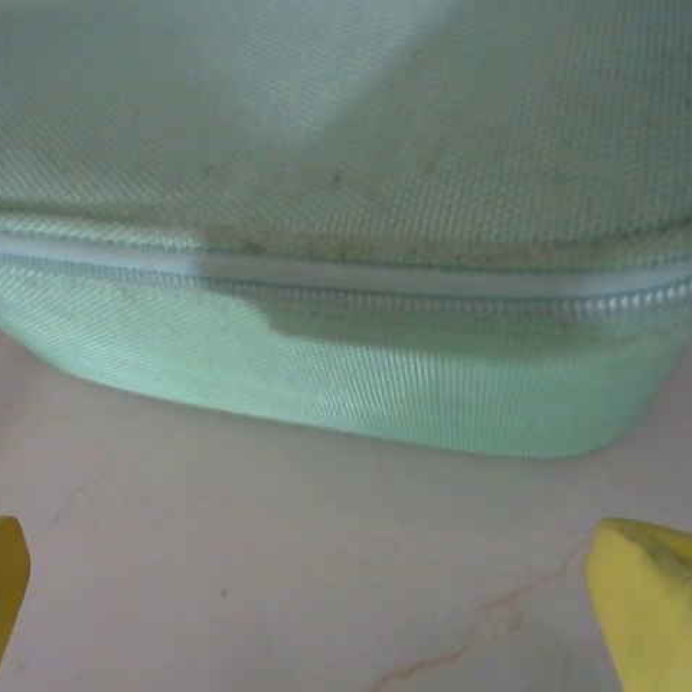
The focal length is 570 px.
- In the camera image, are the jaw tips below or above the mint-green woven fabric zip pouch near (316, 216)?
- below
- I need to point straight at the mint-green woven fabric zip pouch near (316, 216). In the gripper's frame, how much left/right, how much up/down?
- right by 2 millimeters, up by 47 millimeters
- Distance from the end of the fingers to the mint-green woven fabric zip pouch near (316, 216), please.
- 58 millimeters
